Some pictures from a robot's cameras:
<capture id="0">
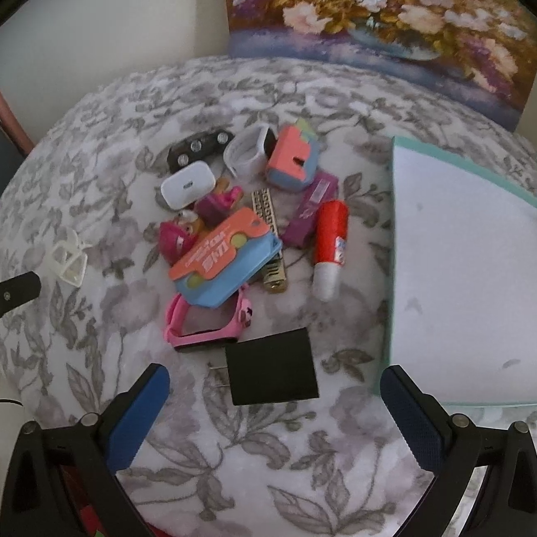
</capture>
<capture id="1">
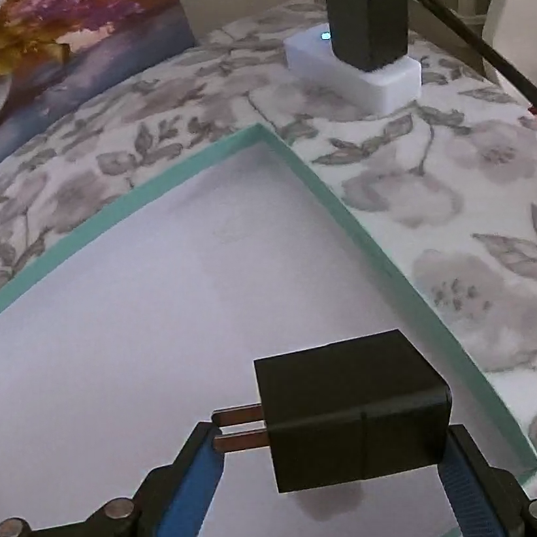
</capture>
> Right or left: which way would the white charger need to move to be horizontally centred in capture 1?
left
